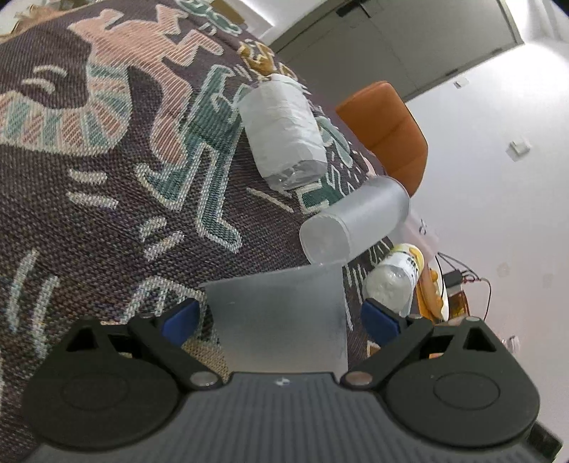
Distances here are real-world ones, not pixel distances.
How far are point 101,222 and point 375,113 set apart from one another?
0.808 meters

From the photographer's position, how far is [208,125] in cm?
21.4

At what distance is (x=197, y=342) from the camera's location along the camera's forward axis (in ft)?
0.470

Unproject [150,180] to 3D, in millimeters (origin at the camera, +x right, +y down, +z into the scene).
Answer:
(-87, -38, 157)

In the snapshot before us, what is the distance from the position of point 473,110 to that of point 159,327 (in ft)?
5.489

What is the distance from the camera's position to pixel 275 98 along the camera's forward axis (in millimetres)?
207

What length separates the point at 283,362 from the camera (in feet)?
0.423

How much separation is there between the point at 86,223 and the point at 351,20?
1.695 metres

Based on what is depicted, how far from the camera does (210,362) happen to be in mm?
144

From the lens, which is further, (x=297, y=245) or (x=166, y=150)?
(x=297, y=245)

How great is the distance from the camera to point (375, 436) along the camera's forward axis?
0.039 metres

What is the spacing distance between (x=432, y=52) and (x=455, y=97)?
33.8cm

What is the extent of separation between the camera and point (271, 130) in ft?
0.703

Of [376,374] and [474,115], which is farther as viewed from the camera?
[474,115]

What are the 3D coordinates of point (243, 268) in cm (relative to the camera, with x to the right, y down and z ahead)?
(-2.8, 2.3, 19.3)

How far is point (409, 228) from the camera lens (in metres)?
0.398

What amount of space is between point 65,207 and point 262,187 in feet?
0.562

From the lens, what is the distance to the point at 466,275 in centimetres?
65.3

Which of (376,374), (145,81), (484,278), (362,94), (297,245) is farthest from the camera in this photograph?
(484,278)

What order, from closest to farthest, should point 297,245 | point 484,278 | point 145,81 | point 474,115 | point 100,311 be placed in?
1. point 100,311
2. point 145,81
3. point 297,245
4. point 484,278
5. point 474,115

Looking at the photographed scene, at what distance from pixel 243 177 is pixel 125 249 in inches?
5.02

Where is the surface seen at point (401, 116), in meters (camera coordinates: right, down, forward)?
(0.411, -0.413, 0.772)

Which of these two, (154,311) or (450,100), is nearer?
(154,311)
